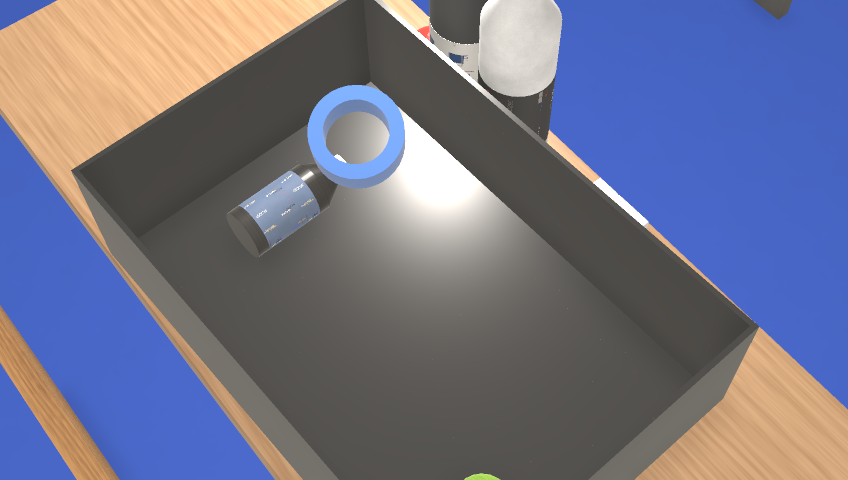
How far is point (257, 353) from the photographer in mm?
1287

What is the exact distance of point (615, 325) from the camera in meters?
1.298

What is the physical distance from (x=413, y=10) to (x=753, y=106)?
52.05 inches

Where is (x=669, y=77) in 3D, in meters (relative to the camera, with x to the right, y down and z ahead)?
(0.571, -0.378, 2.681)

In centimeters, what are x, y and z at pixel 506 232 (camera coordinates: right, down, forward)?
(9.8, -0.9, 136.5)

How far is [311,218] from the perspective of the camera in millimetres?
1351

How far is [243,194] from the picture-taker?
4.591 ft

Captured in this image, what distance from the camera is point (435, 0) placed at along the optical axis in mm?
1286

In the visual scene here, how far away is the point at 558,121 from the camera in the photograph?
2.619 metres

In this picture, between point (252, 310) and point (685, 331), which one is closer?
point (685, 331)

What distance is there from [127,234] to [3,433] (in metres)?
1.248

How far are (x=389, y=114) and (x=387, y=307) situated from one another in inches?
8.65

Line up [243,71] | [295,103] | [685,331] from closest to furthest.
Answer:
[685,331] → [243,71] → [295,103]

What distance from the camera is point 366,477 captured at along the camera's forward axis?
1.209 m

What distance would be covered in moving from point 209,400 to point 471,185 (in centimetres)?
106.7

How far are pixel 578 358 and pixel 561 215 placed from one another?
0.524 feet

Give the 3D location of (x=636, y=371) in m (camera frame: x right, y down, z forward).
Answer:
(0.234, 0.145, 1.267)

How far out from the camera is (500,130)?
4.200ft

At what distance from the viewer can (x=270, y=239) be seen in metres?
1.319

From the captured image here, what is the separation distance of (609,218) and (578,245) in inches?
3.93

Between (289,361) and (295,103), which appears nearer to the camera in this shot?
(289,361)

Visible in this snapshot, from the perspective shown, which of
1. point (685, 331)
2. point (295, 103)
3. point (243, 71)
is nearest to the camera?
point (685, 331)
